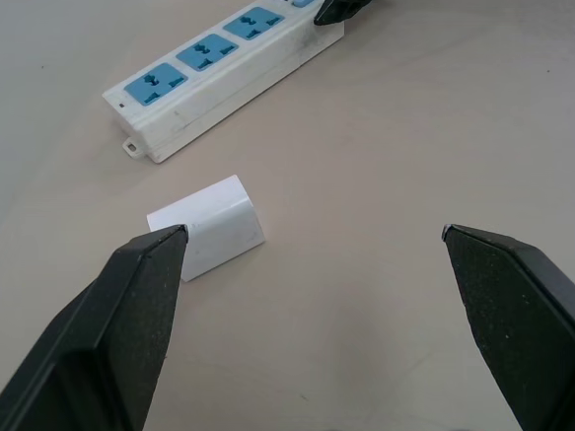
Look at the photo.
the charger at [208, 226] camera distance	17.1 cm
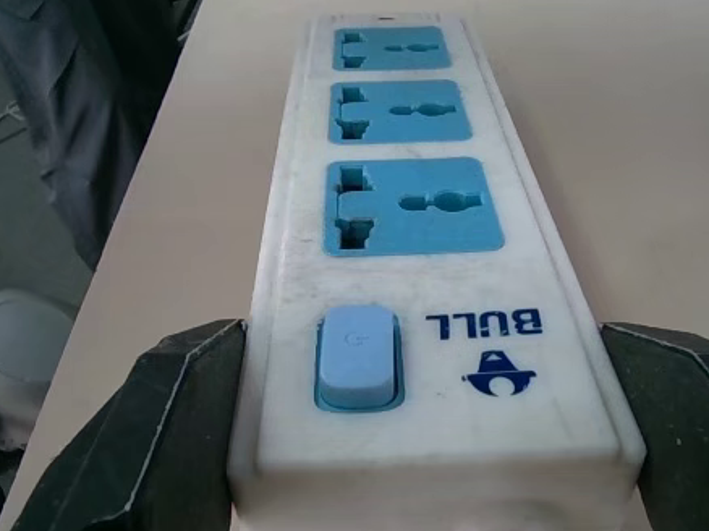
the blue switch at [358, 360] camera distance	8.9 cm
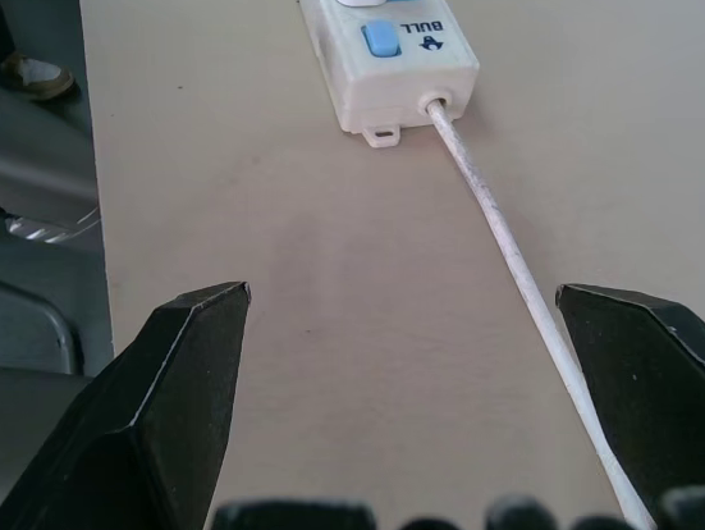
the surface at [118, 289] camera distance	18.2 cm
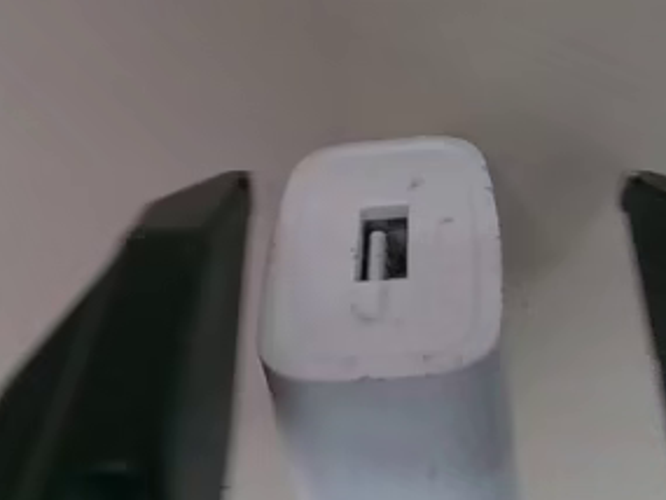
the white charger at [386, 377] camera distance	8.3 cm
